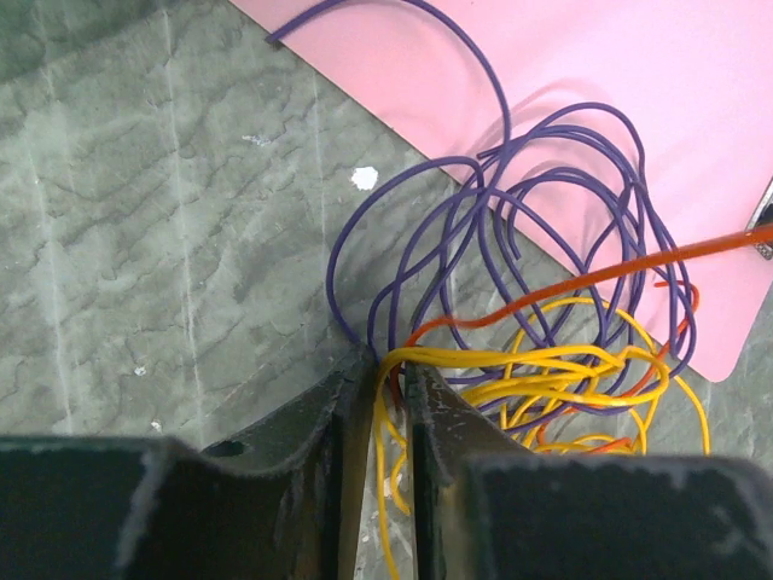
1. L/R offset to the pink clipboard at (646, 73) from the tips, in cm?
right: 8.8
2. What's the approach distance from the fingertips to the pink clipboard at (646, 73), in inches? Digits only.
3.6
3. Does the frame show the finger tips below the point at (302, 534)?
no
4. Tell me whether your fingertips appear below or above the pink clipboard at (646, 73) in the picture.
below
